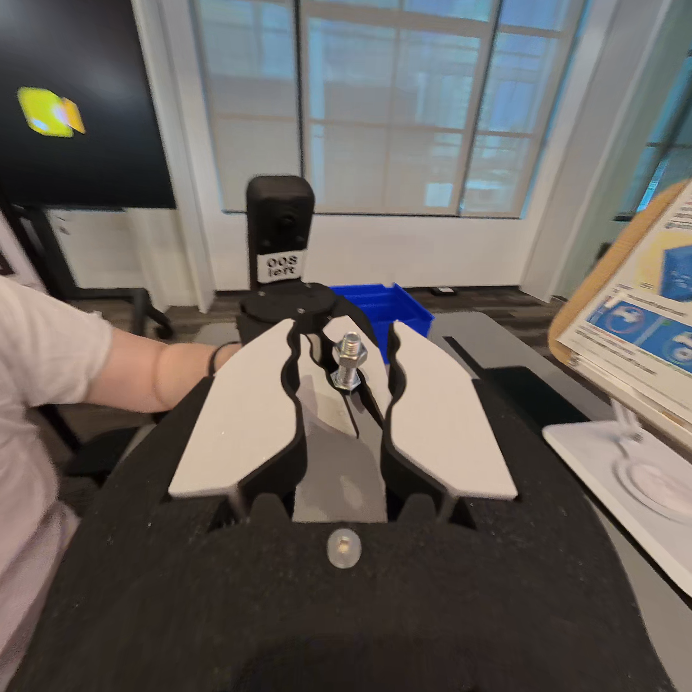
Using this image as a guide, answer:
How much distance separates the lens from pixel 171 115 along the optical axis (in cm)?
200.1

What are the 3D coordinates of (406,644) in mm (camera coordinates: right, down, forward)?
(8, 40, 39)

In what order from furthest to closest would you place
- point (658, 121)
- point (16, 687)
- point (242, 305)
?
point (658, 121) > point (242, 305) > point (16, 687)

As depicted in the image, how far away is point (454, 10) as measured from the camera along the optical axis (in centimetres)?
219.1

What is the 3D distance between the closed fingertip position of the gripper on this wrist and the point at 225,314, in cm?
258.7

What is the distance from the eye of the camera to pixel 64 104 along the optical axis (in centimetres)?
112.2

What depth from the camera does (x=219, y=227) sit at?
101.61 inches

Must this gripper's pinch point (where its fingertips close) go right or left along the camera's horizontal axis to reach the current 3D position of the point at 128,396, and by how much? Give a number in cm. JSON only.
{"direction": "left", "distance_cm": 28.6}

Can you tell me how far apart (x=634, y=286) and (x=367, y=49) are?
2.910 m

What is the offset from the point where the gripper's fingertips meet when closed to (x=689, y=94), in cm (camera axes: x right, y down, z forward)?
(314.3, -228.9, 251.2)

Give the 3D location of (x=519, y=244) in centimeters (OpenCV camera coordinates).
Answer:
(187.8, -109.8, 314.2)

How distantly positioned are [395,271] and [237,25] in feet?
7.231

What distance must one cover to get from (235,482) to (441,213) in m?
3.309

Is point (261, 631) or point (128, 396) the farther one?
point (128, 396)

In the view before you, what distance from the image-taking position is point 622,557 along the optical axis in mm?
295

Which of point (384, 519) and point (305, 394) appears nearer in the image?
point (305, 394)

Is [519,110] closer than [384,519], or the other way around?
[384,519]

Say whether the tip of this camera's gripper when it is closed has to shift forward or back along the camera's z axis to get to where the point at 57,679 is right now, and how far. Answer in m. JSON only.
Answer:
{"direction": "back", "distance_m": 0.105}

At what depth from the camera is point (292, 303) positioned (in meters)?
0.225

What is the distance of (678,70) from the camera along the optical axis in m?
2.307

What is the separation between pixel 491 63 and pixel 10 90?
3.088 metres

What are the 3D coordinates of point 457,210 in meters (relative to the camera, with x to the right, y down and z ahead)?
(1.120, -1.366, 2.923)

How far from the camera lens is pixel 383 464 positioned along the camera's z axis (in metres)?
0.075

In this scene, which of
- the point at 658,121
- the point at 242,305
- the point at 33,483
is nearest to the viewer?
the point at 242,305

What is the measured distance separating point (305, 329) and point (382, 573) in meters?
0.189

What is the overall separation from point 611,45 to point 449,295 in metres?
2.247

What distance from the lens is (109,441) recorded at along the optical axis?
20.62 inches
